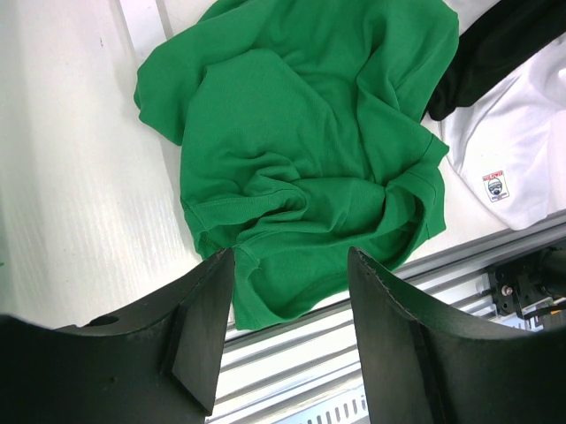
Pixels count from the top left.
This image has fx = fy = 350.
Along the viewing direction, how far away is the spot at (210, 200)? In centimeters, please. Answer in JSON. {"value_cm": 30.5}
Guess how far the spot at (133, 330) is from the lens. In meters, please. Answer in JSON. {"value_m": 0.063}
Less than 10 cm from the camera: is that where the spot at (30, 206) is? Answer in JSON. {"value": false}
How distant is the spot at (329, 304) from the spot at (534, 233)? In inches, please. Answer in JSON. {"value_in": 12.6}
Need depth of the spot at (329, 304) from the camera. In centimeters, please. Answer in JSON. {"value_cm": 37.9}
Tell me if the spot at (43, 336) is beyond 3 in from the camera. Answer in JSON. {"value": false}
